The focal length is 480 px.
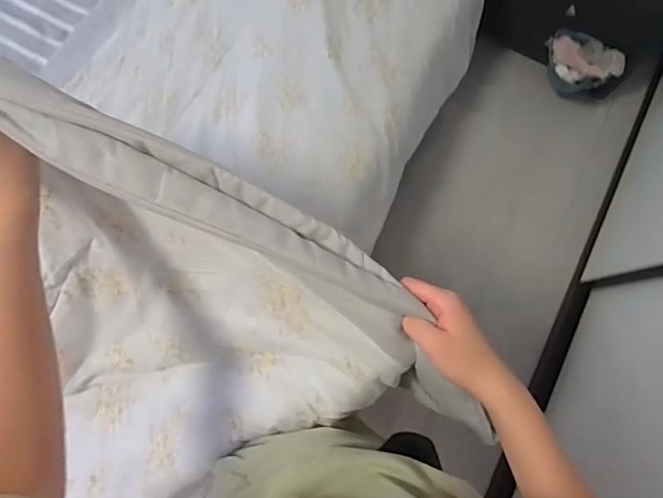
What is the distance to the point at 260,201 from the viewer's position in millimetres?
392

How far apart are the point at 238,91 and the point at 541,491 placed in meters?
0.811

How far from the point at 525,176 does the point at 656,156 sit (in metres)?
0.462

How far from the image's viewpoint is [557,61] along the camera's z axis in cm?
121.9

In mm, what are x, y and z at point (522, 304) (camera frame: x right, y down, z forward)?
(577, 162, 1402)

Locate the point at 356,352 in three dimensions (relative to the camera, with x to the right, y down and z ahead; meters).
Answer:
(0.025, 0.093, 0.444)

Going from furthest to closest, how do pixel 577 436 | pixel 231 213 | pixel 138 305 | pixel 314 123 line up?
pixel 577 436, pixel 314 123, pixel 138 305, pixel 231 213

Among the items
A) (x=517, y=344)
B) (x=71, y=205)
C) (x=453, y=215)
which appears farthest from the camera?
(x=453, y=215)

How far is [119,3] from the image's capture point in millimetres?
963

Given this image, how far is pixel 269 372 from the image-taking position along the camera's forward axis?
55.3 centimetres

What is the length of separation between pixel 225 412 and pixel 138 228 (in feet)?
0.781

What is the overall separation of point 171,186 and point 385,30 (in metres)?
0.715

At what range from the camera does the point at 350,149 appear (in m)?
0.891

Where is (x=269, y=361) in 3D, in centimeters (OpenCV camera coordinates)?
(-6.7, 12.4, 56.5)

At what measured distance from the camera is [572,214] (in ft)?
4.575

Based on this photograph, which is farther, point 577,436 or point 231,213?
point 577,436

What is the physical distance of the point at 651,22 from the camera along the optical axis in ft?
3.547

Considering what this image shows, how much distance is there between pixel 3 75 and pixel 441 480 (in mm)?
460

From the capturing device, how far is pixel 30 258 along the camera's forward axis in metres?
0.388

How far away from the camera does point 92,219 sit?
487 mm

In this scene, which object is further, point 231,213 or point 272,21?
point 272,21

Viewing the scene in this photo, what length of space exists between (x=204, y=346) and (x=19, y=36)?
832 millimetres
